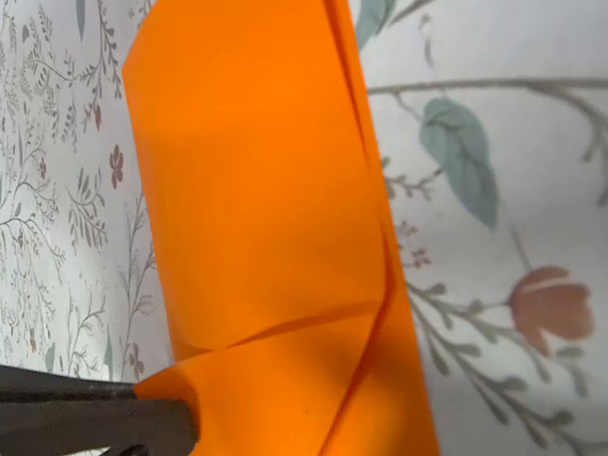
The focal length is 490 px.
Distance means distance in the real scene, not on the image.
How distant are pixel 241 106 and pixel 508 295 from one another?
78 millimetres

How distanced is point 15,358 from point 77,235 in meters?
0.212

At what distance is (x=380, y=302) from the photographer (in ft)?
0.338

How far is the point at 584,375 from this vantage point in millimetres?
78

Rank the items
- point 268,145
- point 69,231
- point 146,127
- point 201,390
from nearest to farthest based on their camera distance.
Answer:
point 268,145, point 201,390, point 146,127, point 69,231

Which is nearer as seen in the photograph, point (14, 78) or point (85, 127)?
point (85, 127)

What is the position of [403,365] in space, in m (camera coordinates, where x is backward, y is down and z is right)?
(-0.100, 0.025, 0.018)

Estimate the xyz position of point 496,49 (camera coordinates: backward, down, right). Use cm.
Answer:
(-8.5, -2.7, 3.0)

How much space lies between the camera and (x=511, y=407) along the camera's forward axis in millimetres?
86

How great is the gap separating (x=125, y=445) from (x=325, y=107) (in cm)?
10.5

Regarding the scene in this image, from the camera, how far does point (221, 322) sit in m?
0.142

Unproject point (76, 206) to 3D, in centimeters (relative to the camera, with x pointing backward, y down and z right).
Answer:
(-24.7, -1.1, -12.4)

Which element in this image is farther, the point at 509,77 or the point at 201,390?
the point at 201,390

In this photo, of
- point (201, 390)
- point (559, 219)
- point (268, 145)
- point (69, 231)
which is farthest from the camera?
point (69, 231)

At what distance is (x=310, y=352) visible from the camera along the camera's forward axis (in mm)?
117

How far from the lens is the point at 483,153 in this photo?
0.286 ft

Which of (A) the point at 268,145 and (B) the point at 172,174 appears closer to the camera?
(A) the point at 268,145

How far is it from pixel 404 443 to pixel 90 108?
199mm

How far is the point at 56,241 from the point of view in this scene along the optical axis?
27.6cm

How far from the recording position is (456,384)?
92 millimetres

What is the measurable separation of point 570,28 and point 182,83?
4.13 inches

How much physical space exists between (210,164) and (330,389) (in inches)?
2.65

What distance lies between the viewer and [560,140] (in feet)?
0.259
